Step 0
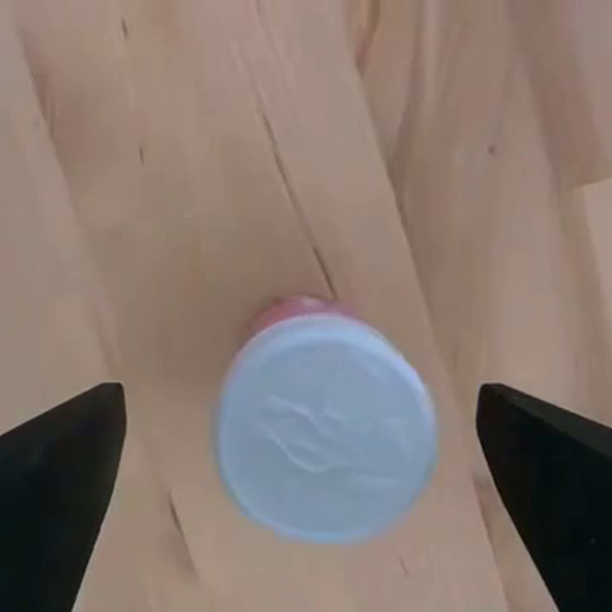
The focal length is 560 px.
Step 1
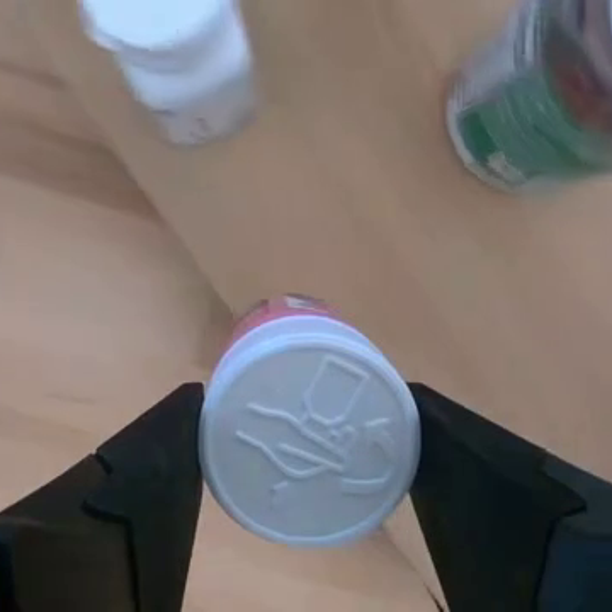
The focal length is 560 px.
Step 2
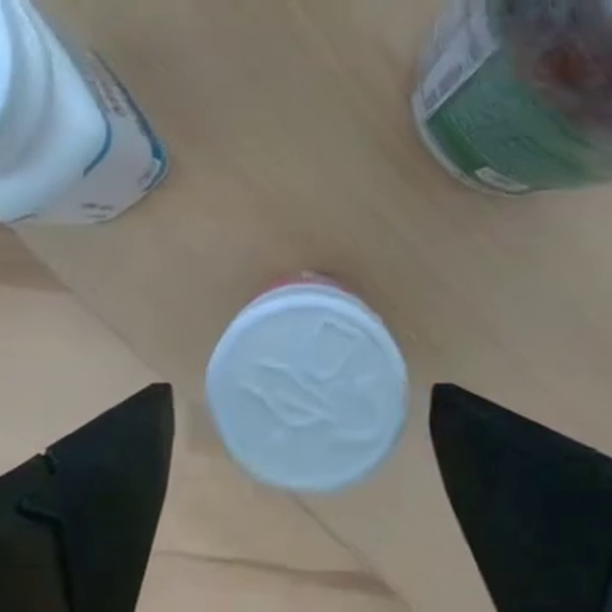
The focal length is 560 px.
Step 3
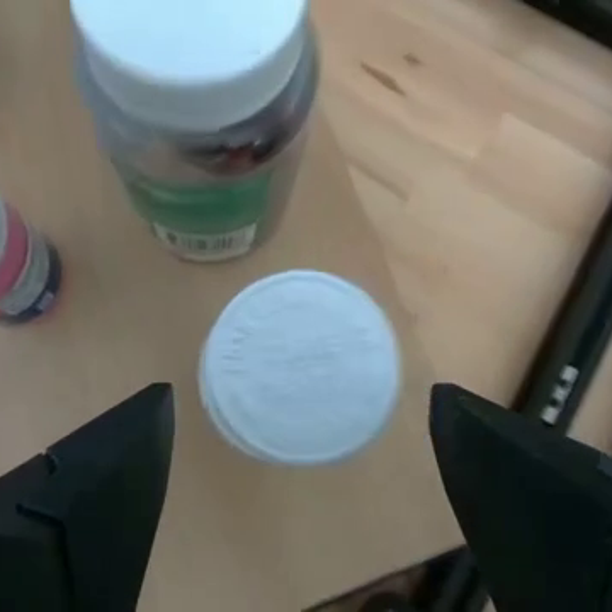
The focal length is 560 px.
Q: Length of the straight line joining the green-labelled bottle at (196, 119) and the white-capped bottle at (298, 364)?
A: approx. 5.6 cm
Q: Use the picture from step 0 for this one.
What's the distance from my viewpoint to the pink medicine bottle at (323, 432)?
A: approx. 9.1 cm
